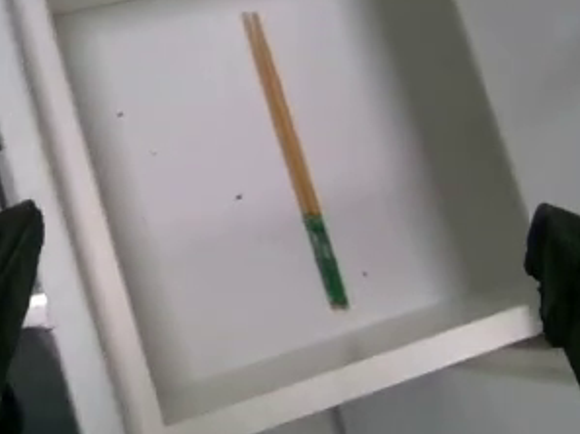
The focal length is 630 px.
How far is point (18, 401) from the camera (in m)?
0.58
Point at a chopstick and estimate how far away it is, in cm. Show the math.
Location: (272, 85)
Endpoints: (248, 12), (341, 308)
Apparent size = √((341 - 248)² + (308 - 12)²) = 310 px
Real size ≈ 23.8 cm
Distance = focal length × real size / apparent size = 630 × 23.8 / 310 = 48.4 cm
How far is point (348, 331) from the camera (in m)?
0.47
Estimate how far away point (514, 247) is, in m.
0.49
